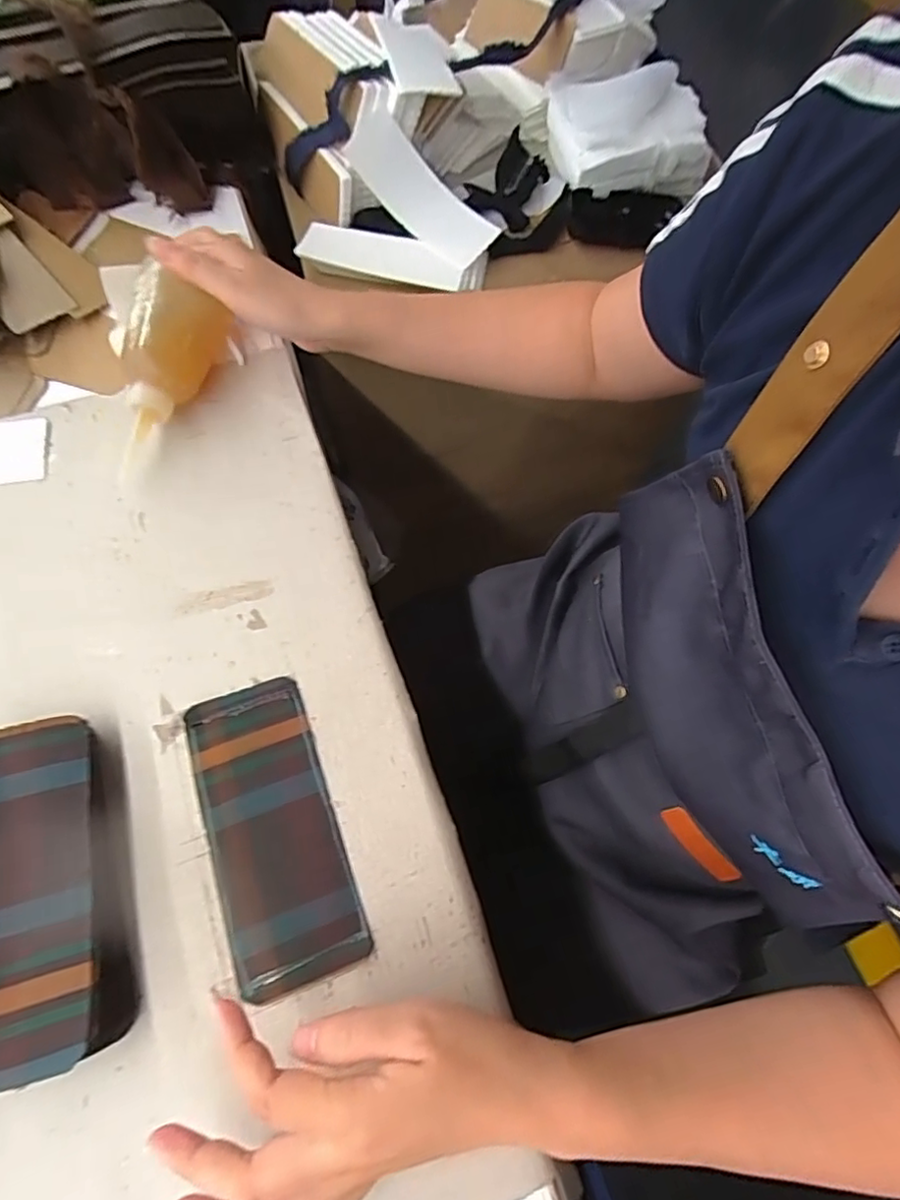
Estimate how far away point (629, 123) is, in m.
0.548
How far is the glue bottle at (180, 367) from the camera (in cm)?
42.9
